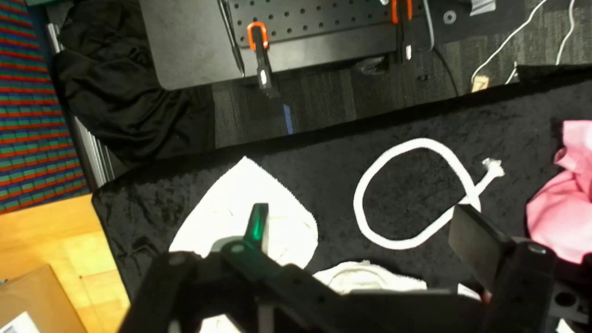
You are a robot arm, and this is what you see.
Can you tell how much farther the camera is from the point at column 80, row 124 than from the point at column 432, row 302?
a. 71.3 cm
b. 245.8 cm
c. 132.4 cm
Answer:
c
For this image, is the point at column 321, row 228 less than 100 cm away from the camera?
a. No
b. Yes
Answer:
b
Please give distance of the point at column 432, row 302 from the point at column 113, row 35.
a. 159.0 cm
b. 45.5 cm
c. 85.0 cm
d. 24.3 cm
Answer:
a
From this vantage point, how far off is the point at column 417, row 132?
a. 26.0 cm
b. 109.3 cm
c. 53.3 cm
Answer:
c
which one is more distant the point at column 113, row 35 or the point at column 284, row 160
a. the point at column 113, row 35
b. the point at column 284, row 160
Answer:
a
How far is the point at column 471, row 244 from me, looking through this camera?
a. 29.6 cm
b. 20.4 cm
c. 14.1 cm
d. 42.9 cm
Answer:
c
